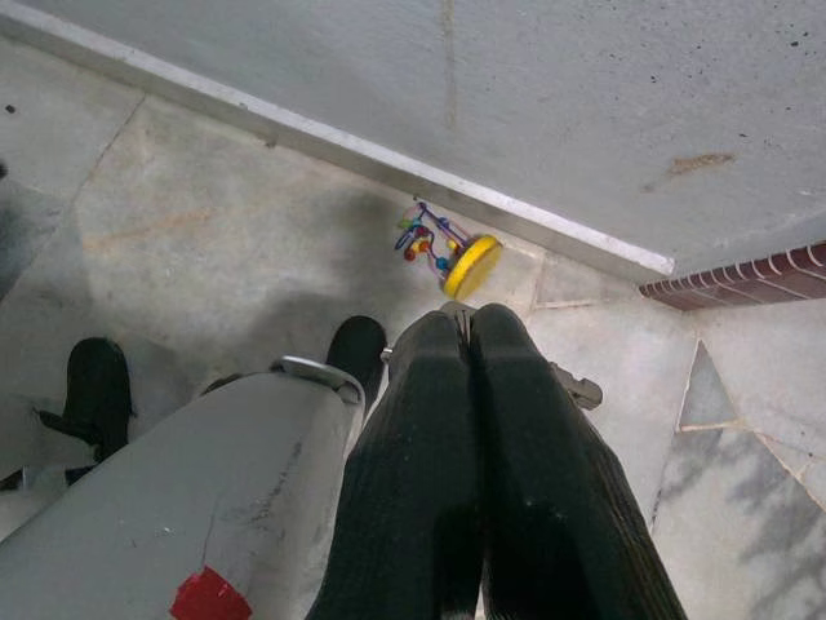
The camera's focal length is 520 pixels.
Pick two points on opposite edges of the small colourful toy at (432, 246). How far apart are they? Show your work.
True span ~ 11.8 cm
Opposite edges: (403, 232), (487, 274)
Span in the image = sqrt((487 - 403)**2 + (274 - 232)**2) = 94 px
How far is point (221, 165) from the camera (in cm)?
66.9
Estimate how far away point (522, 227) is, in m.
0.610
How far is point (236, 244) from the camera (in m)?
0.663
